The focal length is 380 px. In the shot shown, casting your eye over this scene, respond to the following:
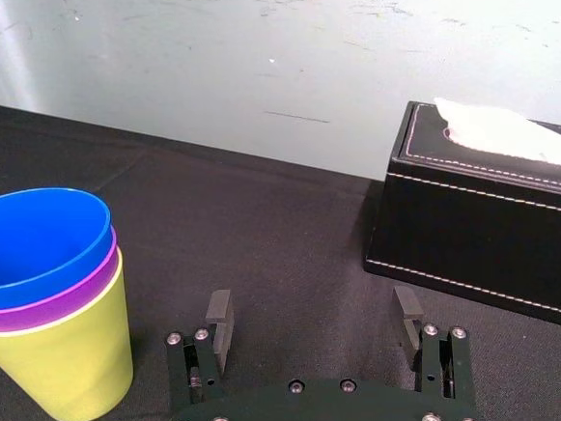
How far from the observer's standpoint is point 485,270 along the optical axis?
0.248m

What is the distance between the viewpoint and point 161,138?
0.461 meters

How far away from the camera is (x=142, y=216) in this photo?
1.092 ft

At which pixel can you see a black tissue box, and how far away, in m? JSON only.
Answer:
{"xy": [488, 228], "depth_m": 0.232}

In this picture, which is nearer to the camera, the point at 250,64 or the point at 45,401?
the point at 45,401

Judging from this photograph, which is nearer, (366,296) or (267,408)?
(267,408)

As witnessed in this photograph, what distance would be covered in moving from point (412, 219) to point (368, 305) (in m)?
0.066

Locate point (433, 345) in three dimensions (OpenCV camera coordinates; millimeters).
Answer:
(62, 54, 150)

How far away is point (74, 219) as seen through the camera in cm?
17.6

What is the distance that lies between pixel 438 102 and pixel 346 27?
1.189ft

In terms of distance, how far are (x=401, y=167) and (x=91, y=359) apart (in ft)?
0.632

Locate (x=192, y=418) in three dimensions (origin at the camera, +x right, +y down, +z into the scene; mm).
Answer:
(-27, 65, 116)

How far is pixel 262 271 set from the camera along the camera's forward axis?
0.283m

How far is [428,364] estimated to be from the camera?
0.471ft

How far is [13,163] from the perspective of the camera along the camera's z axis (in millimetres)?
400

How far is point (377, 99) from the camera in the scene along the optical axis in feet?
2.005

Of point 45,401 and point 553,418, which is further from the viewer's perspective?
point 553,418

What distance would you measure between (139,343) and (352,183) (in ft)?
0.837
